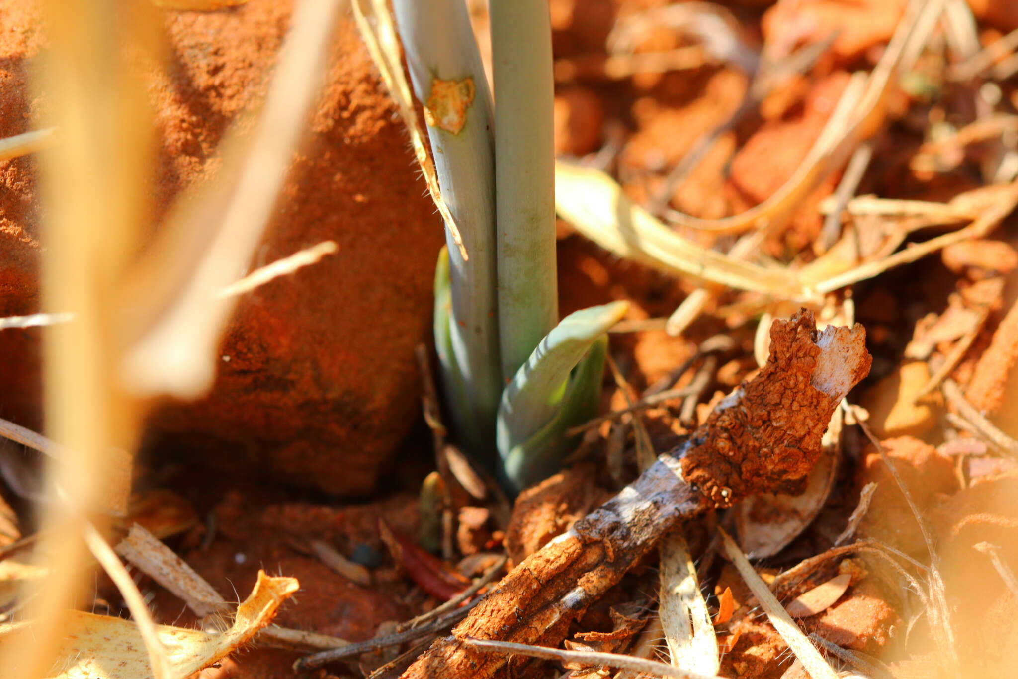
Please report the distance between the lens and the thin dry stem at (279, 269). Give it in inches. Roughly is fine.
~5 inches
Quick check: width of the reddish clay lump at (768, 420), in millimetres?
~14 millimetres
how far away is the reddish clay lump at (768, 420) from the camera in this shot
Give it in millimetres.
~129 millimetres
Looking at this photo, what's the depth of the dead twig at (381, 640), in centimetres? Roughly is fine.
~13 centimetres
